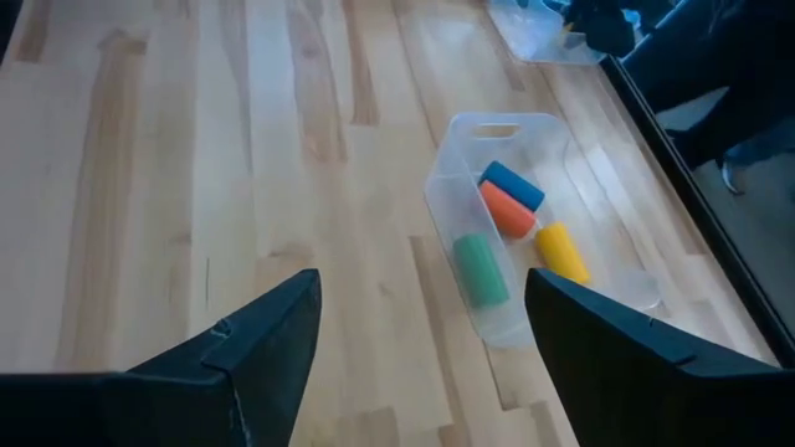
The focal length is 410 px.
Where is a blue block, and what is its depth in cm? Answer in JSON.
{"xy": [498, 174], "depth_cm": 40.0}
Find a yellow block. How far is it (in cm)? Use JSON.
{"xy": [555, 247], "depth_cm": 38.0}
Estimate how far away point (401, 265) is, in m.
0.35
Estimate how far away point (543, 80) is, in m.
0.57
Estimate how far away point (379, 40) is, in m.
0.49
